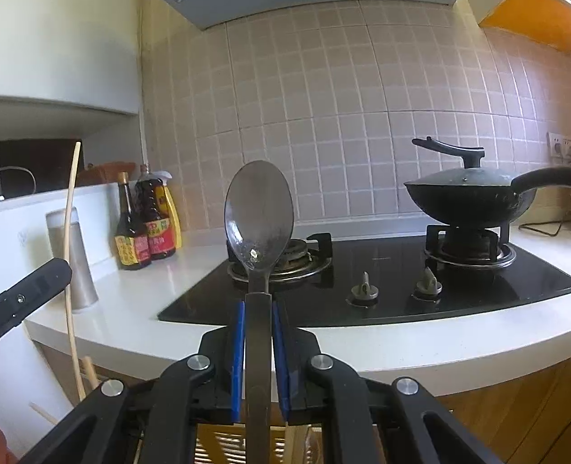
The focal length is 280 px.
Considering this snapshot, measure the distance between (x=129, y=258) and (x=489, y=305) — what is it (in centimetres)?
79.5

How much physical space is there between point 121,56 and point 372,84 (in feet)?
2.74

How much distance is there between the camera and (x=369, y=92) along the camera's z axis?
2.365ft

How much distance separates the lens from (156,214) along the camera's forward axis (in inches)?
29.63

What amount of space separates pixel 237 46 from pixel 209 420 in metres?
0.96

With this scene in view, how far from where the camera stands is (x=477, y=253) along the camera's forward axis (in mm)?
445

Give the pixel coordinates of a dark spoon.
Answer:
(258, 215)

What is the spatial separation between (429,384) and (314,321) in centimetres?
17.1

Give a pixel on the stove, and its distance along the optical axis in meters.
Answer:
(386, 282), 0.433 meters

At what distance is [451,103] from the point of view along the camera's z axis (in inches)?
26.58

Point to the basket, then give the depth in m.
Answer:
(215, 458), 0.160 m

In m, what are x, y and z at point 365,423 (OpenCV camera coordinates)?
(0.021, 0.047, 0.055)

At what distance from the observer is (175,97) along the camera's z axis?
82.1 cm

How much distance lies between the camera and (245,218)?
146 millimetres

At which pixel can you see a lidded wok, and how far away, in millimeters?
(471, 202), 391 millimeters

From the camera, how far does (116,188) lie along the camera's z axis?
0.72 m

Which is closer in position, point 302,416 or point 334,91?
point 302,416

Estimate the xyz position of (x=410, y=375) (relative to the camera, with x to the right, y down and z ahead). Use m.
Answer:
(0.130, 0.141, 0.233)

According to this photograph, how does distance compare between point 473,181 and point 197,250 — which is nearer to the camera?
point 473,181

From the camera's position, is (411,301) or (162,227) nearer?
(411,301)

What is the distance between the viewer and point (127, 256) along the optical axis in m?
0.66
